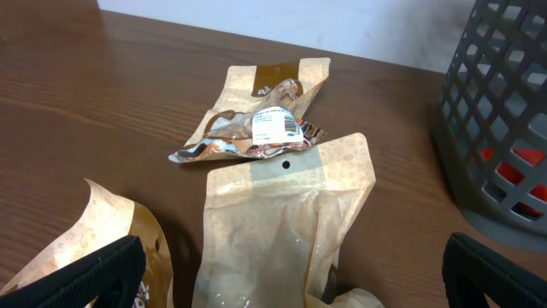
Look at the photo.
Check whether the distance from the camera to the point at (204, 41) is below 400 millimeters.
no

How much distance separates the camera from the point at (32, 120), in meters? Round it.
approx. 0.32 meters

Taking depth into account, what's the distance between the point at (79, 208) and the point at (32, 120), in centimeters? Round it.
approx. 16 centimeters

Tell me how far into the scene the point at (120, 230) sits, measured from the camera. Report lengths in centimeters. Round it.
approx. 20 centimeters

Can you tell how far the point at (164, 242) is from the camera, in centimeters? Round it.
approx. 17 centimeters

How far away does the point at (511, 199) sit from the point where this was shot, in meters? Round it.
approx. 0.22 meters

